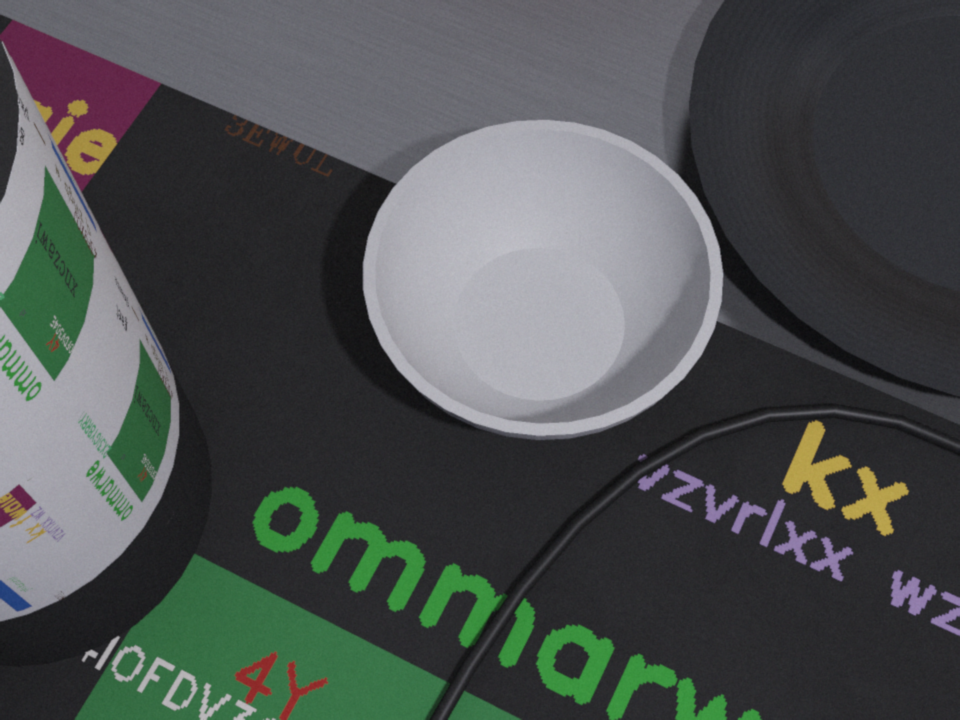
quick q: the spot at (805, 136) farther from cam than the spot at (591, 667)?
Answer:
yes
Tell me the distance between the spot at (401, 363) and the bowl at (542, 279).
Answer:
6.0 centimetres
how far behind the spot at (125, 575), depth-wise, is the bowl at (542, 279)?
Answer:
6.0 centimetres
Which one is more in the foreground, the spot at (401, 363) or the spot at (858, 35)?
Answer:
the spot at (401, 363)
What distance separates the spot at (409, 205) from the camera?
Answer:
34.8 centimetres
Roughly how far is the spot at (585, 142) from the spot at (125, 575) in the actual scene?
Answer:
15.9 centimetres
